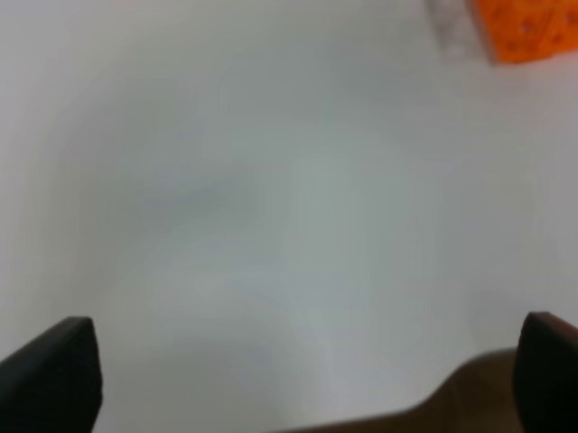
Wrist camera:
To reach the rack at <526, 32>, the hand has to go right.
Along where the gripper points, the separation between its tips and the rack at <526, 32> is 14.4in.
